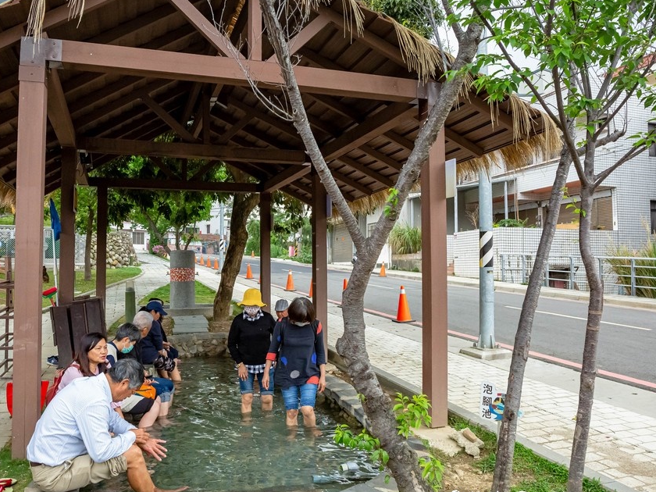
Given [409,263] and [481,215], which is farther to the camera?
[409,263]

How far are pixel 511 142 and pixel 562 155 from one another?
286 centimetres

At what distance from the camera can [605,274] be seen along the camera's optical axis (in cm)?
1735

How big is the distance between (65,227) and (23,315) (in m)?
4.07

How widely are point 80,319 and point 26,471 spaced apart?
2.69 meters

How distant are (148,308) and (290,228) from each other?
25.2ft

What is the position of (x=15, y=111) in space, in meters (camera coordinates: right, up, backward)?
(-3.48, 1.50, -5.46)

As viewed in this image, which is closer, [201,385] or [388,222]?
[388,222]

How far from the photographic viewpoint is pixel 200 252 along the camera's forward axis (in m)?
61.9

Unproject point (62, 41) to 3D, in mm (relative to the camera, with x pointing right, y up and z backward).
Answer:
(-2137, 1640, -3964)

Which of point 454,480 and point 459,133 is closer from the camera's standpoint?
point 454,480

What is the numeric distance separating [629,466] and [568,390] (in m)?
2.34

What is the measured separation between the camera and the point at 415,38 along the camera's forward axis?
470cm

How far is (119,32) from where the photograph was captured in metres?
4.79

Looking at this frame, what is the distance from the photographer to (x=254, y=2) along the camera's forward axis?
14.4ft

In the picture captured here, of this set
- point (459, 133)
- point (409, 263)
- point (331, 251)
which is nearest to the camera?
point (459, 133)

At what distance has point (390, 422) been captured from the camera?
2.95m

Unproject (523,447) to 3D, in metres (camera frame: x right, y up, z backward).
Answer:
(1.67, -1.72, -4.31)

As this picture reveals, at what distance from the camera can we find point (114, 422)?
359 centimetres

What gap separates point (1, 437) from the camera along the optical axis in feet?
14.5

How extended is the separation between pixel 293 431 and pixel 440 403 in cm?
152

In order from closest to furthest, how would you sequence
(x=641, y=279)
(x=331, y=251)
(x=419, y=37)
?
(x=419, y=37) → (x=641, y=279) → (x=331, y=251)

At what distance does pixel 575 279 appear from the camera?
1962cm
